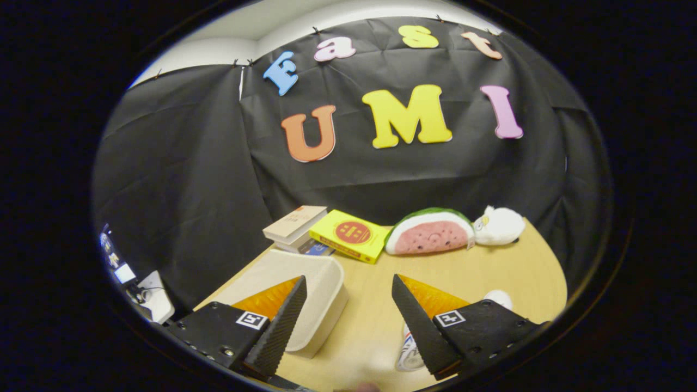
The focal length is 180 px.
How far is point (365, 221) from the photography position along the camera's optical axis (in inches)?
26.09

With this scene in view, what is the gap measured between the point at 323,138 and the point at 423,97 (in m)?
0.531

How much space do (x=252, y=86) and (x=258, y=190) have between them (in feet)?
2.778

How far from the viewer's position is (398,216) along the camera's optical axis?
0.825m

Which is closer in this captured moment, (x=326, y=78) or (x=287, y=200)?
(x=326, y=78)

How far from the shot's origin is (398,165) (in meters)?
0.750

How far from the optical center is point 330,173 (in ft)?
2.847

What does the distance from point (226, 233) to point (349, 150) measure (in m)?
0.845

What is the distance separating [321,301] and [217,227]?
822 millimetres

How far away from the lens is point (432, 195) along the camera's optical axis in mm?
740

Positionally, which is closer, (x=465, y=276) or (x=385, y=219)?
(x=465, y=276)

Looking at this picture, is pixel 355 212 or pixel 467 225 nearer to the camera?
pixel 467 225

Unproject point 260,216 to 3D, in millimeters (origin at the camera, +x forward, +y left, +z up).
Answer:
(986, 586, -124)

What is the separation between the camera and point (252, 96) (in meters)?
0.805

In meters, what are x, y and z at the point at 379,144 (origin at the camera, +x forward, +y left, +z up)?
(0.745, -0.114, 0.282)

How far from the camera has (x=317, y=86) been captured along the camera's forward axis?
72.8 centimetres

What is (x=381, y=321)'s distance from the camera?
0.301 m

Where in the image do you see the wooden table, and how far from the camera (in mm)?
(490, 261), 382 mm
